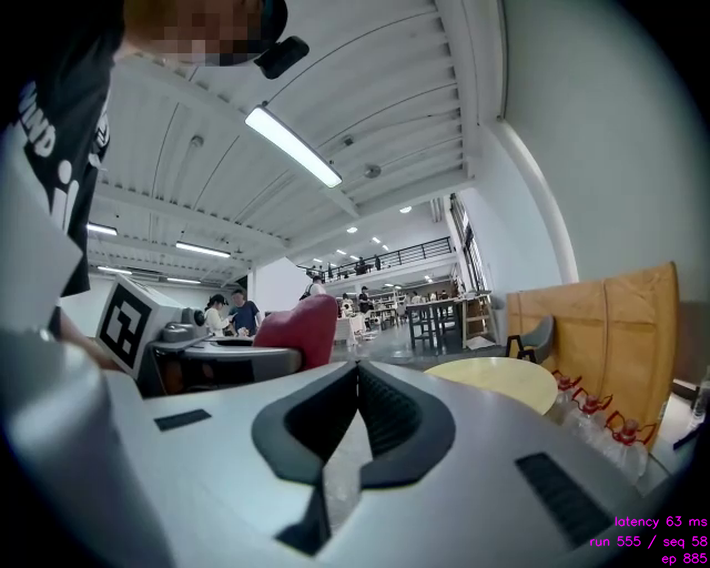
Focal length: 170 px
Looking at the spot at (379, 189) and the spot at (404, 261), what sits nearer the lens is the spot at (379, 189).
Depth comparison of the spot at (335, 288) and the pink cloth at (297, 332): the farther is the spot at (335, 288).
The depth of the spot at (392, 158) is 1.90 meters.
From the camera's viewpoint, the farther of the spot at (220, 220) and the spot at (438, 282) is the spot at (438, 282).
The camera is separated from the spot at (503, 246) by 1.73 meters.
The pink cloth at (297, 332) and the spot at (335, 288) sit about 5.47 meters from each other.
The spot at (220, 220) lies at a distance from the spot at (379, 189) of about 2.88 meters.
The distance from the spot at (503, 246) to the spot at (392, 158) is 1.86 meters.
